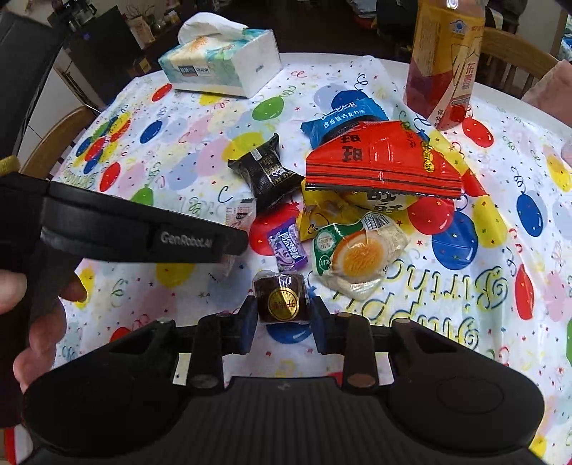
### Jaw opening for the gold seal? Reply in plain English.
The width of the gold seal is 1.6 cm.

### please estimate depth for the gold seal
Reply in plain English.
The gold seal lies at roughly 13.9 cm from the camera.

